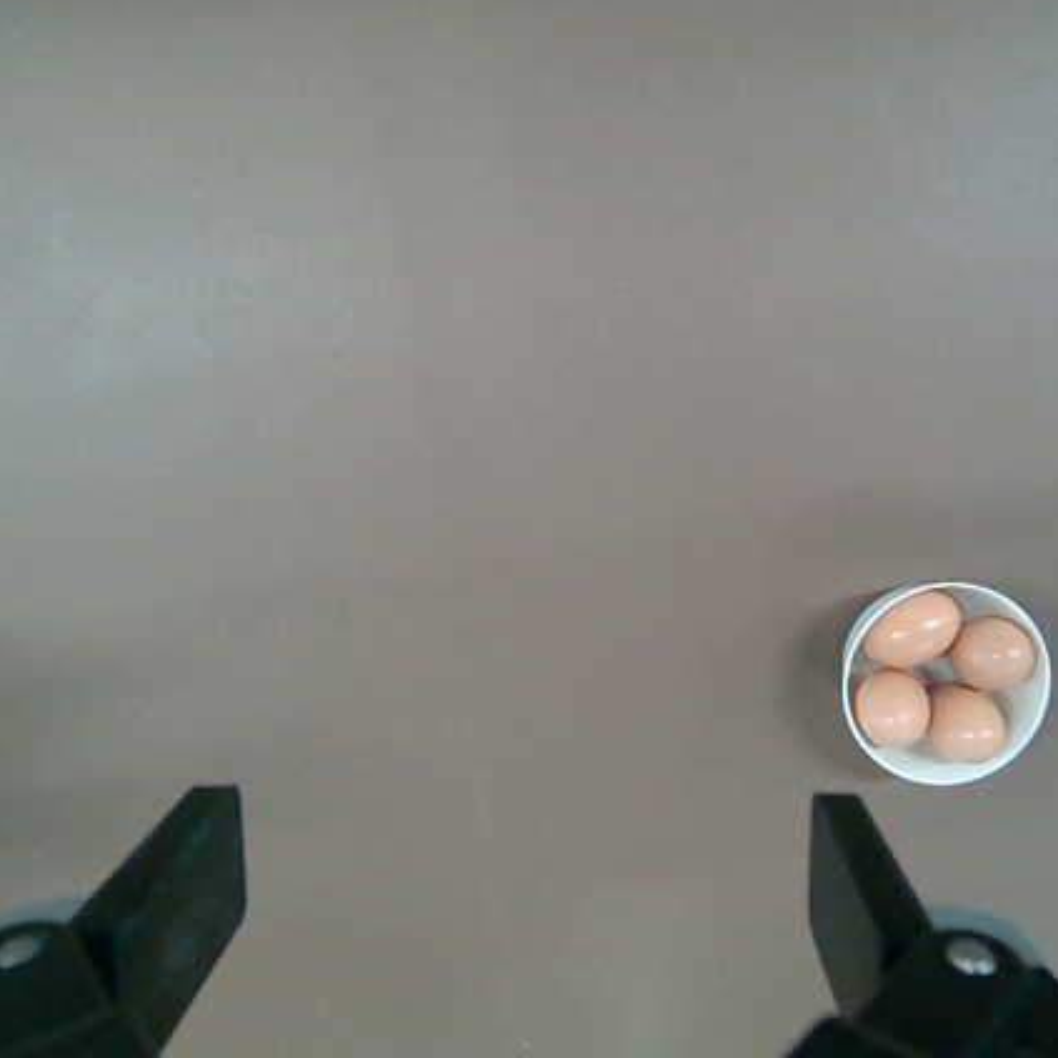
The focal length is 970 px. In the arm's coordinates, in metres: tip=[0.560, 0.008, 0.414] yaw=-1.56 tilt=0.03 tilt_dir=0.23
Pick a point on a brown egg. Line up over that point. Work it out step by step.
Brown egg: at (919, 631)
Where the gripper would land: (579, 505)
Error right in the picture ~ 0.189 m
Error up in the picture ~ -0.068 m
Picture right, in the arm's axes = (cos(yaw), sin(yaw)) = (cos(-1.56), sin(-1.56)) = (0.011, -1.000)
Picture up, in the arm's axes = (-sin(yaw), cos(yaw)) = (1.000, 0.011)
Move = error right * picture right + error up * picture up = 0.189 * (0.011, -1.000) + (-0.068) * (1.000, 0.011) = (-0.066, -0.190) m
Target = tip + move = (0.560, 0.008) + (-0.066, -0.190) = (0.494, -0.182) m
Length of the move = sqrt((-0.066)**2 + (-0.190)**2) = 0.201 m
Lined up already (within 0.02 m)? 0.201 >= 0.02, so no
